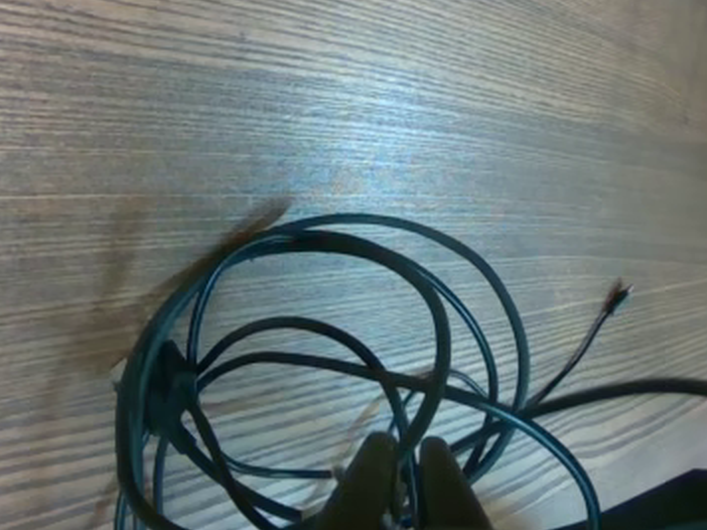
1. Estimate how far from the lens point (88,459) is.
236mm
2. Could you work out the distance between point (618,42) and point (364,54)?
206mm
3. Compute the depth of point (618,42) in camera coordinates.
384mm
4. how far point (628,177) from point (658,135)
46mm
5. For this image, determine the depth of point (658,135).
443mm
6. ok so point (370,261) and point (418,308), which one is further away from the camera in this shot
point (418,308)
